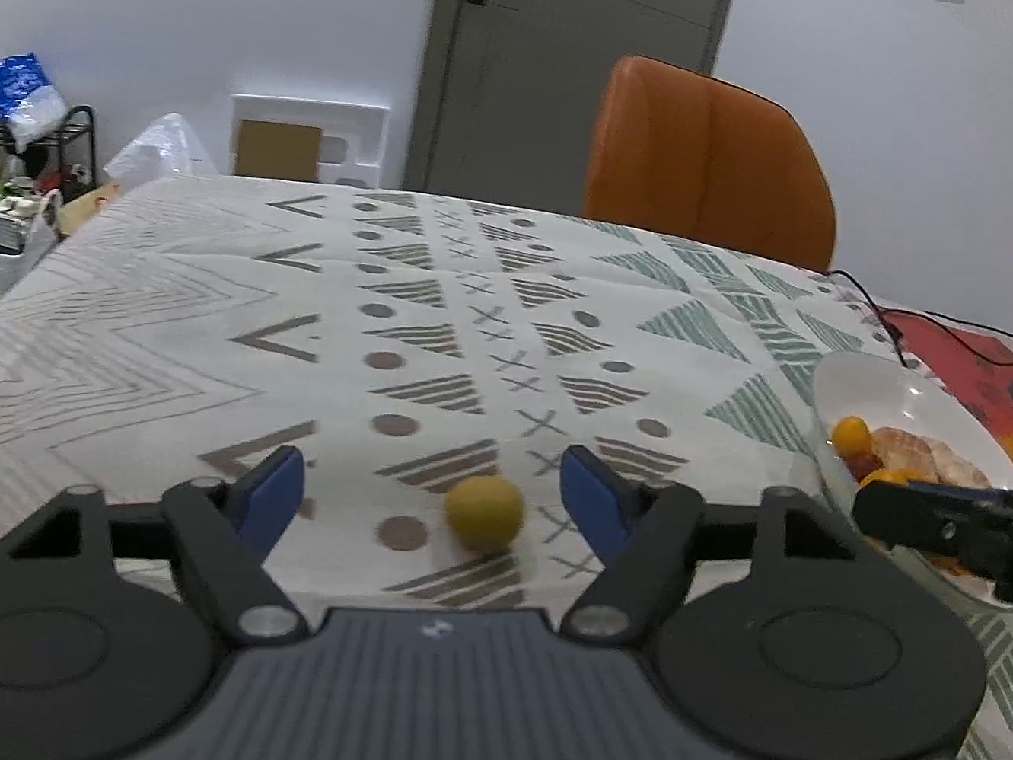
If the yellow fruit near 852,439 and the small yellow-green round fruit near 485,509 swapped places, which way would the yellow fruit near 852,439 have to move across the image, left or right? left
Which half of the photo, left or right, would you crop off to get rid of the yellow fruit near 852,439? right
